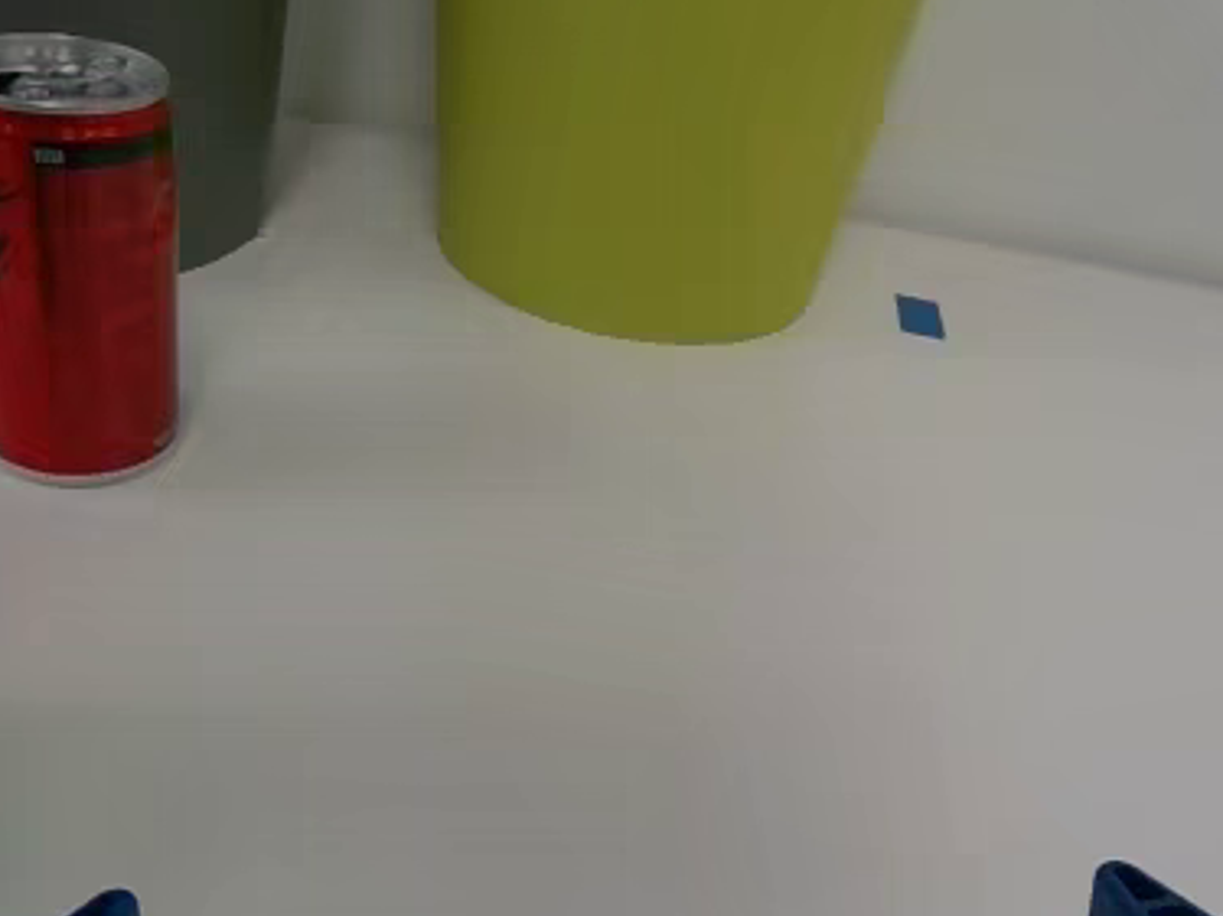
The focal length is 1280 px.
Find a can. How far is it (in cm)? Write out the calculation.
Position in the image: (66, 255)
Edge pixels: (47, 34), (79, 476)
Size in the image = √((79 - 47)² + (476 - 34)²) = 443 px
Real size ≈ 11.2 cm
Depth = focal length · real size / size in the image = 1280 · 11.2 / 443 = 32.4 cm
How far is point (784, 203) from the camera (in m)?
0.445
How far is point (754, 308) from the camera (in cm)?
47.2
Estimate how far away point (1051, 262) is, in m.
0.605
